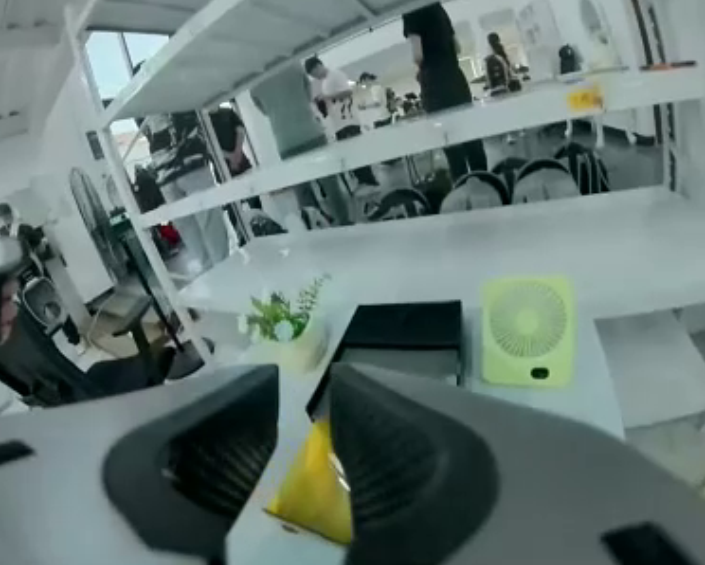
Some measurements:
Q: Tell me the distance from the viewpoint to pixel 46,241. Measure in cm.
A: 211.4 cm.
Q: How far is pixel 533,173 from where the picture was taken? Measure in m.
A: 1.080 m.
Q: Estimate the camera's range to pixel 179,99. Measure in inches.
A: 33.9 in.
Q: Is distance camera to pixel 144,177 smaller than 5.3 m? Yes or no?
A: Yes.
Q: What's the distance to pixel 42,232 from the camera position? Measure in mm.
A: 2070 mm.
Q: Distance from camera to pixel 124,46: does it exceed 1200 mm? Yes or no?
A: Yes.
